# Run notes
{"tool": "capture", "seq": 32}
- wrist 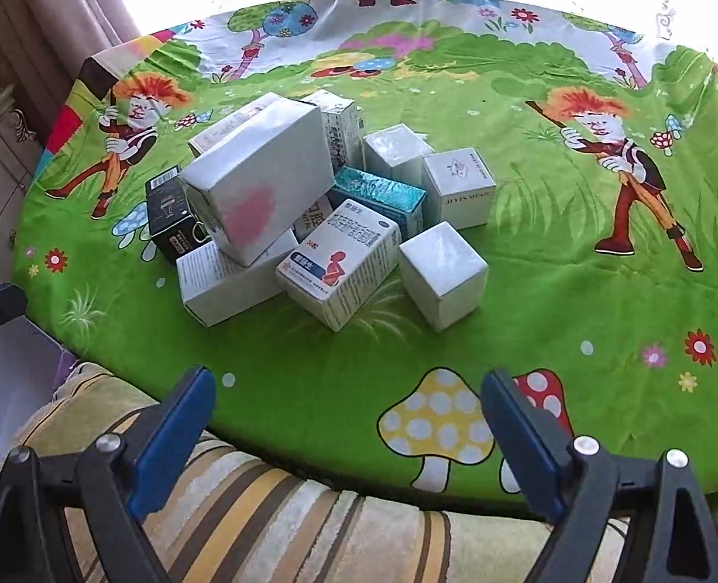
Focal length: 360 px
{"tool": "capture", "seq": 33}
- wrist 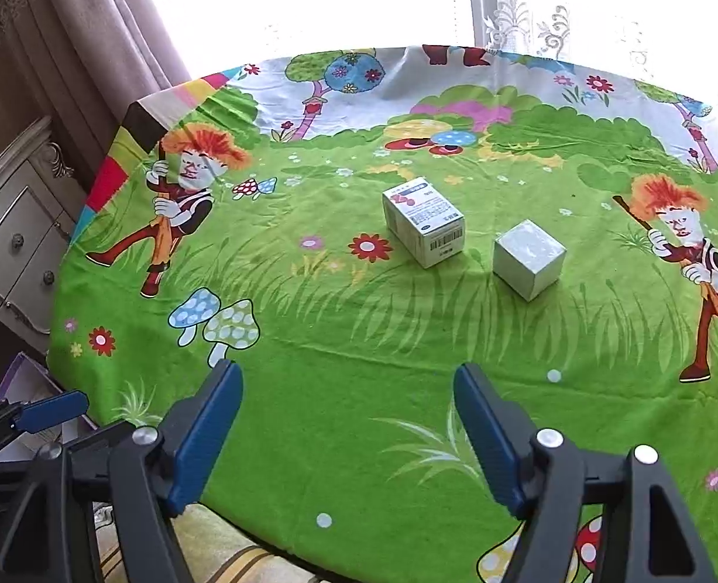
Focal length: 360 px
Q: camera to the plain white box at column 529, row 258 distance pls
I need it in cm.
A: 23.9 centimeters
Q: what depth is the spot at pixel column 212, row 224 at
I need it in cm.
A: 38.7 centimeters
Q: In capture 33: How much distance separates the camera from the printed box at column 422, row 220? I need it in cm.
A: 27.3 centimeters
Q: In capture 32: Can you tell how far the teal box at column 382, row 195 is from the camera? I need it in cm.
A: 23.4 centimeters
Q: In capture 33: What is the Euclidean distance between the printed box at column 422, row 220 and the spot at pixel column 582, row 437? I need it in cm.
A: 19.9 centimeters
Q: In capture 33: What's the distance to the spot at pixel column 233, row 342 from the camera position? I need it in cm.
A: 28.5 centimeters
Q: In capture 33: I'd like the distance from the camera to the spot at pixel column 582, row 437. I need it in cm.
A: 18.9 centimeters
